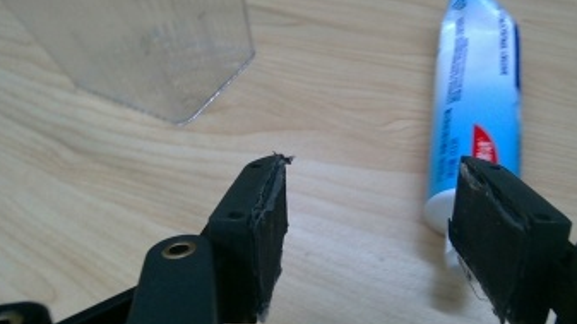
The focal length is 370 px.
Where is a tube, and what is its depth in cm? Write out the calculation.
Position in the image: (478, 105)
Opposite edges: (434, 99), (519, 106)
Span in pixels = sqrt((519 - 434)^2 + (106 - 99)^2) = 85 px
Actual span ≈ 4.1 cm
Distance from the camera = focal length * actual span / span in pixels = 370 * 4.1 / 85 = 17.8 cm
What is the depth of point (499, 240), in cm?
8.0
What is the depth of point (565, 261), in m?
0.071
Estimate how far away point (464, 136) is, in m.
0.162
